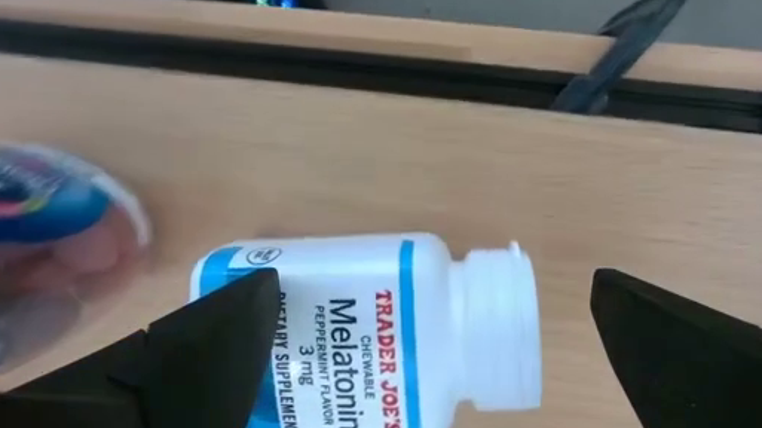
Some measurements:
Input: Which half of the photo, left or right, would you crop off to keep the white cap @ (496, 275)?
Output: left
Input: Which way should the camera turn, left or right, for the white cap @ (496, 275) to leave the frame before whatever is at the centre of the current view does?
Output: left
